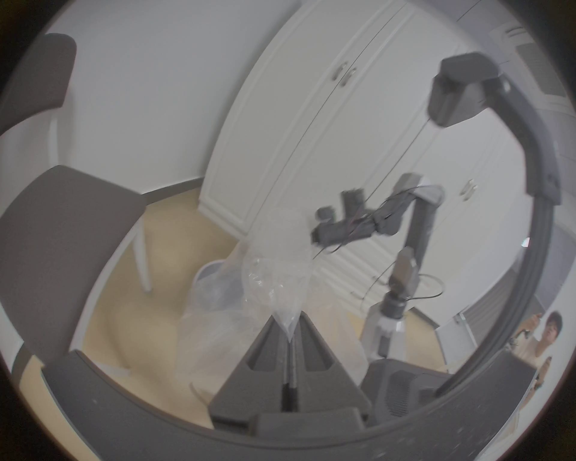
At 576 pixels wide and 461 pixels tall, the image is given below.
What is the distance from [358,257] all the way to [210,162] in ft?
3.178

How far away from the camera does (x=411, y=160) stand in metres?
0.519

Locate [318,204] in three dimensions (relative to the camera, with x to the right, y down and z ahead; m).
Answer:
(0.150, -0.123, 0.733)

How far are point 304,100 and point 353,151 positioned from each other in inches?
12.10

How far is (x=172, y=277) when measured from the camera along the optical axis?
1.875ft

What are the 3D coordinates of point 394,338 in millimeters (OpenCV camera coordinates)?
(318, 322, 342)

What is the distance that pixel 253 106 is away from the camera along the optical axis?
604 mm

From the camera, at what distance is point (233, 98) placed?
2.581 feet

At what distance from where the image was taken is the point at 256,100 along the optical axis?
588 mm

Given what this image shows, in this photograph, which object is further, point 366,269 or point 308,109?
point 366,269

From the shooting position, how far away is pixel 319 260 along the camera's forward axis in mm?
853

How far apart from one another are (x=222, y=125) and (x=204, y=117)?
0.192 meters

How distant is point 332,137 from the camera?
1.922 feet

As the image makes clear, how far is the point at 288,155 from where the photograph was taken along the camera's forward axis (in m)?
0.670

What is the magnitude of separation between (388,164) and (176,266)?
105.5 centimetres

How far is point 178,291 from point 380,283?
1049mm

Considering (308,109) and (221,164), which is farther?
(221,164)

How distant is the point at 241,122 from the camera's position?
65.1 centimetres

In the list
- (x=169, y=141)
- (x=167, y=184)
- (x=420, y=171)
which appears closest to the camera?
(x=420, y=171)

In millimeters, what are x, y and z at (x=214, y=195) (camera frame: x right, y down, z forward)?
(-443, -211, 873)

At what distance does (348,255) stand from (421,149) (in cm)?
62.4

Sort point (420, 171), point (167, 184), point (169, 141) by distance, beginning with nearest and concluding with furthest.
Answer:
1. point (420, 171)
2. point (169, 141)
3. point (167, 184)
